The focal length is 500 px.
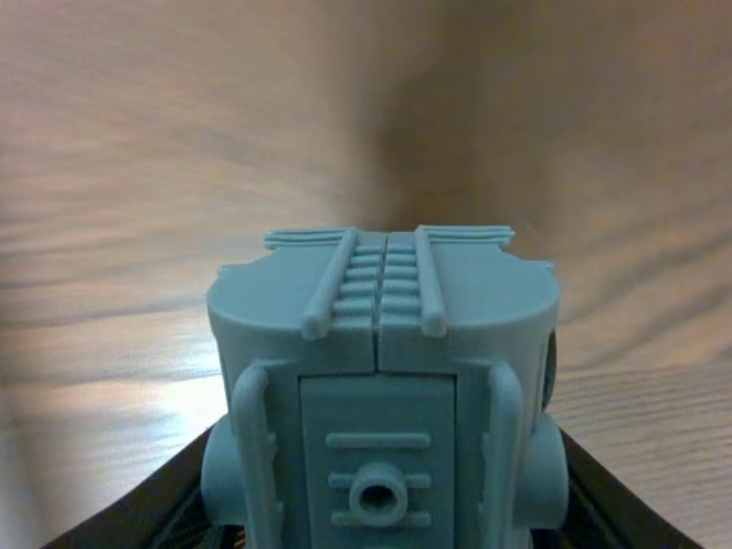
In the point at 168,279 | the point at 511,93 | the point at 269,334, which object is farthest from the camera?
the point at 168,279

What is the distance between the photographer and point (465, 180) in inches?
7.58

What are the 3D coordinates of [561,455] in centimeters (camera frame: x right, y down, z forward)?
(2.8, 2.6, 7.0)

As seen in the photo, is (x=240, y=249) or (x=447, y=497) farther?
(x=240, y=249)

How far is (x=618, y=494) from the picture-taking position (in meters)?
0.066

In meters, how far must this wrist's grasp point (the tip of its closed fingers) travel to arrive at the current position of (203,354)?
0.139

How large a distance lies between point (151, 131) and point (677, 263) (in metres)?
0.216

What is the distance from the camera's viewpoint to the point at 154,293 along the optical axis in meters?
0.210

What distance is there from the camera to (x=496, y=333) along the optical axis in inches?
2.30

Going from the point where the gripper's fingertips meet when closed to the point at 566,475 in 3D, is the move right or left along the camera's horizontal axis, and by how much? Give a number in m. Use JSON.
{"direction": "right", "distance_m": 0.024}

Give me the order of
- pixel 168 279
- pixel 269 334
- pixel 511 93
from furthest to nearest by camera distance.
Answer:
pixel 168 279, pixel 511 93, pixel 269 334

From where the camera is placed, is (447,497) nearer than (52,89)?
Yes

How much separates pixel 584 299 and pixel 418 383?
0.160 m

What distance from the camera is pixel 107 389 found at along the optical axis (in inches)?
8.66

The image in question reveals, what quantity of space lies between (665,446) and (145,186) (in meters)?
0.243

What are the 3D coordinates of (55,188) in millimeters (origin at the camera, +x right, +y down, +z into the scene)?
(-126, -35, 205)

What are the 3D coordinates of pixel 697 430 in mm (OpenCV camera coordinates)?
(142, 67, 204)

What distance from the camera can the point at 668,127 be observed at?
0.183 metres

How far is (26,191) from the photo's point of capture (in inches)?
8.11

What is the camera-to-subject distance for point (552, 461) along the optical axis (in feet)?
0.225

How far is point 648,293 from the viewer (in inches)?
7.67

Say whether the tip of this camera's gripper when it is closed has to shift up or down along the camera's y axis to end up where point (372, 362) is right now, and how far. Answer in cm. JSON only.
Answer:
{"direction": "up", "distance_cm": 2.4}

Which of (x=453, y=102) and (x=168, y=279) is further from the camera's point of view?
(x=168, y=279)

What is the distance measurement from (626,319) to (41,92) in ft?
0.822

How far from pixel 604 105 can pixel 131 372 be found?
22.2 cm

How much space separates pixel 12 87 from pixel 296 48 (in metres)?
0.114

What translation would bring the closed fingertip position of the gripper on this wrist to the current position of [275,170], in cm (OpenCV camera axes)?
(-4.0, -7.6, 10.2)
